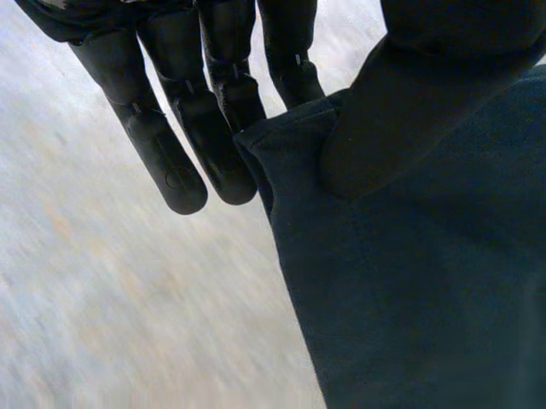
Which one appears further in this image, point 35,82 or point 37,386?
point 35,82

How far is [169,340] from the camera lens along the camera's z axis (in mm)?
526

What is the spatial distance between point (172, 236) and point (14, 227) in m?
0.268

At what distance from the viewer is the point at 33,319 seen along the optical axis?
0.524 metres

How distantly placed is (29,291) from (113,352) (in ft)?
0.564

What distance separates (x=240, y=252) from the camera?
57.1 centimetres

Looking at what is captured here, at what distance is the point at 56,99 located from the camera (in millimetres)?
634

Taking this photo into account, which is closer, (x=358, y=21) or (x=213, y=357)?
(x=213, y=357)

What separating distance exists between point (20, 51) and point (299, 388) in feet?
2.678

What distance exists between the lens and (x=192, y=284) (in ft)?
1.812

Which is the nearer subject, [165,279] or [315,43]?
[165,279]

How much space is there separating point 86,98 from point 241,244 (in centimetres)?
41.3

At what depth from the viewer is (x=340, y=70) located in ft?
2.255

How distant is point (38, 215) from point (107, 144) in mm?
168

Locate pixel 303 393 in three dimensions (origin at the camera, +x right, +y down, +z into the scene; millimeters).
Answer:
(45, 288, 514)

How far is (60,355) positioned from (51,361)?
15 mm

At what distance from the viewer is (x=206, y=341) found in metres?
0.528

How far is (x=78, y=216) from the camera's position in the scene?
57.4 cm

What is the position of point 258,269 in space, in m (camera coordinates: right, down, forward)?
(-0.025, 0.105, 0.565)

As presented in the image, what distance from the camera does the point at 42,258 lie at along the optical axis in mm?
551

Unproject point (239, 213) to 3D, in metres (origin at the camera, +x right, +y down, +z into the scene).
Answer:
(-0.061, 0.011, 0.591)
